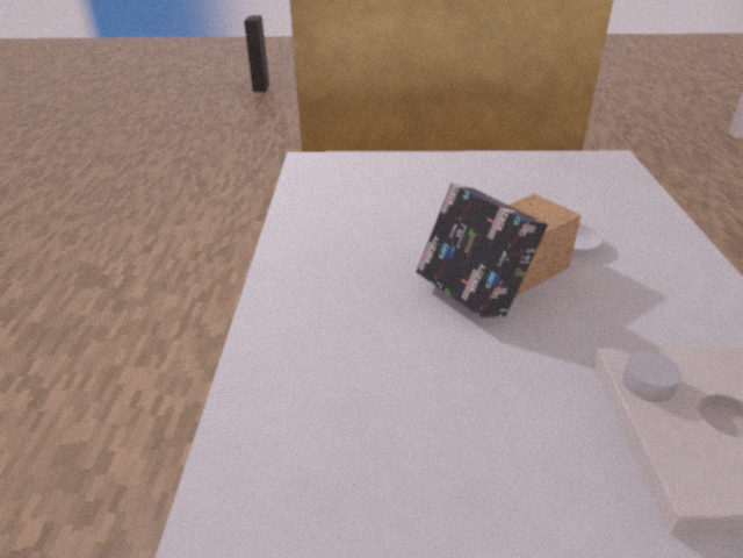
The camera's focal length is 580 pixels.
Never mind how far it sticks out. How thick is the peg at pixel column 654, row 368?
1.6 inches.

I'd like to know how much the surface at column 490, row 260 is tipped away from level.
65°.

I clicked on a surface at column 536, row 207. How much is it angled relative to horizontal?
0°.

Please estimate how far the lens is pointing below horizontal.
35°.

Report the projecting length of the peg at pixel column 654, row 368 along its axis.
0.7 inches.

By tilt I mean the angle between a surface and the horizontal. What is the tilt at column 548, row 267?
90°.

